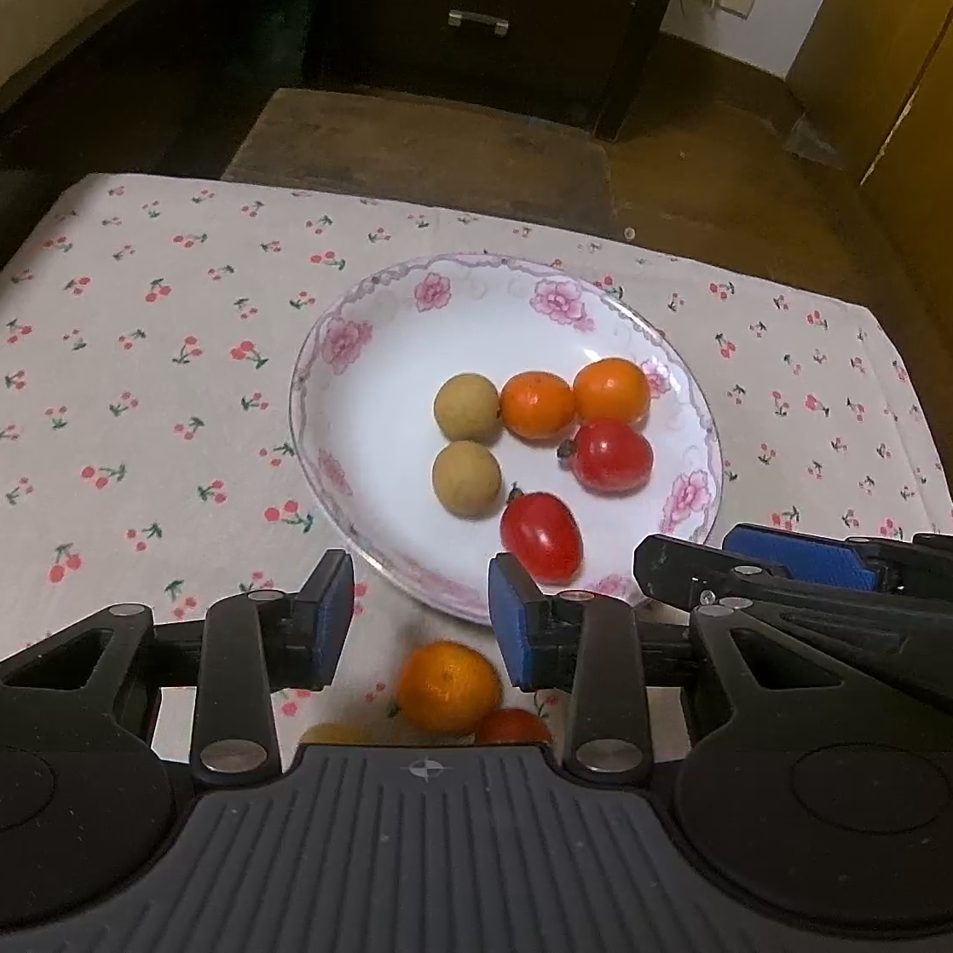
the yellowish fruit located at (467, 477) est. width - 2.7 cm.
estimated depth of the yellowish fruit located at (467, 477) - 24.1 cm.
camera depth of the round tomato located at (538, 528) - 22.7 cm.
